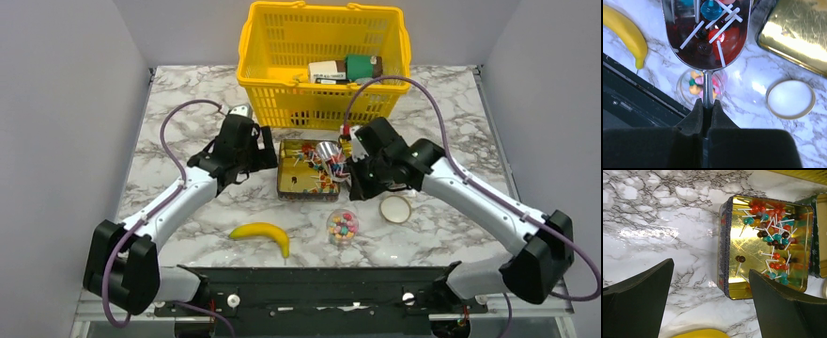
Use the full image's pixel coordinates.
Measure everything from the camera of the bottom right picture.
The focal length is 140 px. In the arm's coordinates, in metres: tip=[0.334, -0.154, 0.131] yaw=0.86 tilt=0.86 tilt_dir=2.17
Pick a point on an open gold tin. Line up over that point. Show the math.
Open gold tin: at (724, 247)
Spot straight below the gripper: (695, 262)
Error right in the picture: about 0.044 m
Error up in the picture: about 0.029 m
Picture right, in the arm's axes = (cos(yaw), sin(yaw)) = (cos(0.86), sin(0.86)) = (0.652, 0.758)
Picture up, in the arm's axes = (-sin(yaw), cos(yaw)) = (-0.758, 0.652)
Move = error right * picture right + error up * picture up = 0.044 * (0.652, 0.758) + 0.029 * (-0.758, 0.652) = (0.007, 0.052) m
Target = tip + move = (0.334, -0.154) + (0.007, 0.052) = (0.341, -0.102) m
Distance to move = sqrt(0.007^2 + 0.052^2) = 0.052 m
Lined up to begin with (within 0.02 m)? 0.052 >= 0.02, so no
